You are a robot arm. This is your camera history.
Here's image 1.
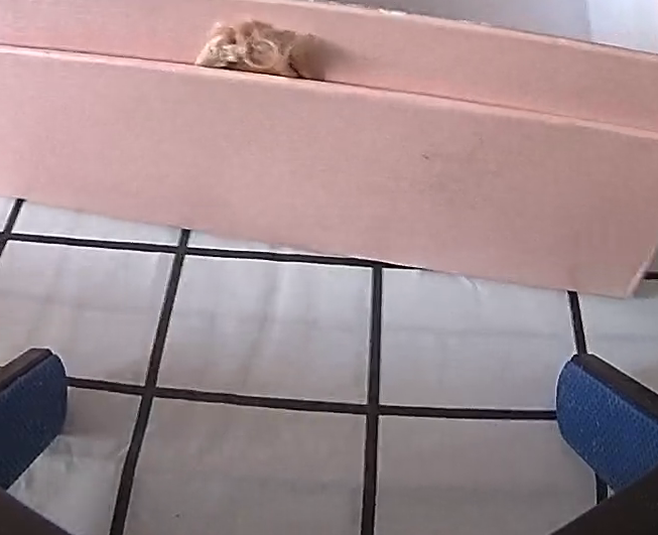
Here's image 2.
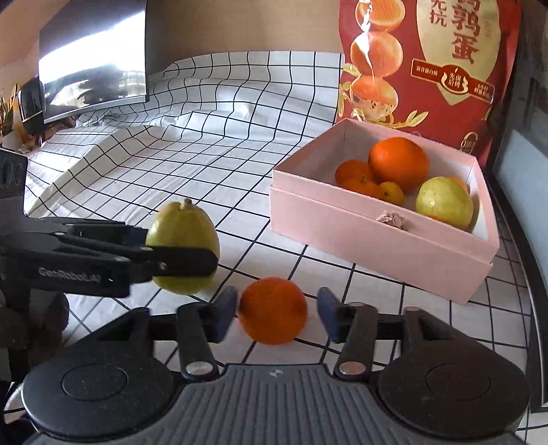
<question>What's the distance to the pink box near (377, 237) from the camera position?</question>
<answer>18.8 cm</answer>
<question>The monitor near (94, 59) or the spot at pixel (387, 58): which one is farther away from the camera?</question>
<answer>the monitor near (94, 59)</answer>
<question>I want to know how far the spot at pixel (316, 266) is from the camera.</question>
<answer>21.8 cm</answer>
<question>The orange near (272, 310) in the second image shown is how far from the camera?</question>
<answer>14.5 cm</answer>
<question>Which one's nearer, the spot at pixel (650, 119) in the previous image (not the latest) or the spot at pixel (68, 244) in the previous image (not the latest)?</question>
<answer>the spot at pixel (650, 119) in the previous image (not the latest)</answer>
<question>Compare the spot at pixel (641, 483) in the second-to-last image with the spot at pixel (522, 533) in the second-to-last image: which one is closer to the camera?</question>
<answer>the spot at pixel (641, 483) in the second-to-last image</answer>
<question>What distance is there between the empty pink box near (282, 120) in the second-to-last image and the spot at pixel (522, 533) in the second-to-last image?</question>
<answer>9.5 cm</answer>
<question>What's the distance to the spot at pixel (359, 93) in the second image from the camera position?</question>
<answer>33.5 cm</answer>
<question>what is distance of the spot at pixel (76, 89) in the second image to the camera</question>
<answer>52.4 cm</answer>
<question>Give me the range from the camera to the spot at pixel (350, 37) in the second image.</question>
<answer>29.9 cm</answer>
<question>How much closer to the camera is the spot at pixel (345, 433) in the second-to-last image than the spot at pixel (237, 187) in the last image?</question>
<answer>17.2 cm</answer>
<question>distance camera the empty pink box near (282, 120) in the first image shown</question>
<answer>14.9 cm</answer>
